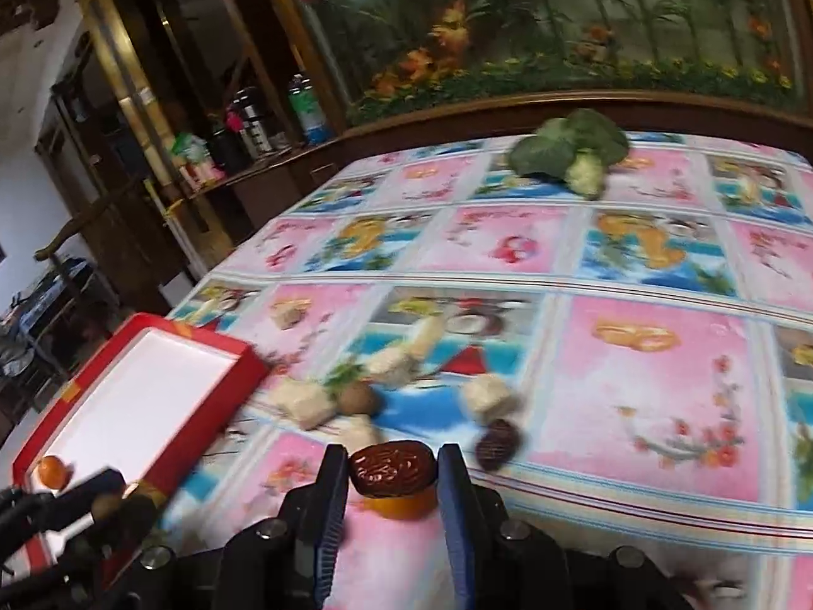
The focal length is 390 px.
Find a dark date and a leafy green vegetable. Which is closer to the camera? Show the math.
Dark date: pixel (496, 443), depth ≈ 16.8 cm
Leafy green vegetable: pixel (566, 152), depth ≈ 31.9 cm
Comparison: 16.8 < 31.9
Closer to the camera: dark date
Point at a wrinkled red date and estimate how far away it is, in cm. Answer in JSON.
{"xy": [392, 469], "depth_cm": 11.6}
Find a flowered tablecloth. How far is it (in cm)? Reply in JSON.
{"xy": [646, 386], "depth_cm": 17.0}
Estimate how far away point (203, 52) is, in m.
1.567
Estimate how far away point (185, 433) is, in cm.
23.0
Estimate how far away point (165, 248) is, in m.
3.138
